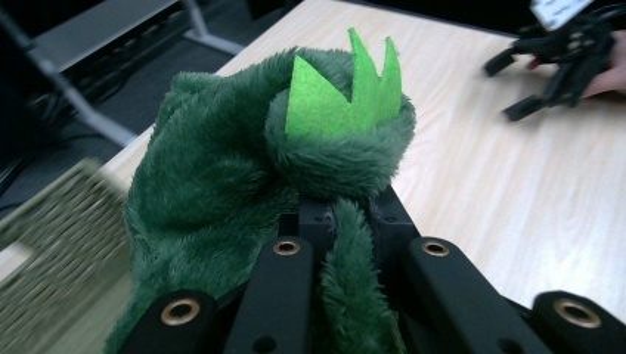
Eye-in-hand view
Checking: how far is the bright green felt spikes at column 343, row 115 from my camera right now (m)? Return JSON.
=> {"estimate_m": 0.090}
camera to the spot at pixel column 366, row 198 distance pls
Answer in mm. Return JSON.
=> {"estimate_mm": 91}
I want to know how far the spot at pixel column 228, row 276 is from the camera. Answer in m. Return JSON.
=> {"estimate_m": 0.106}
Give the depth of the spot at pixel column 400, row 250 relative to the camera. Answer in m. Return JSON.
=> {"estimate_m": 0.082}
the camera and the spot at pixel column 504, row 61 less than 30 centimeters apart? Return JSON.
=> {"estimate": false}
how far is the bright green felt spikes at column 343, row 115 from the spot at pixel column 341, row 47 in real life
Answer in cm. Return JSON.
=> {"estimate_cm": 50.5}
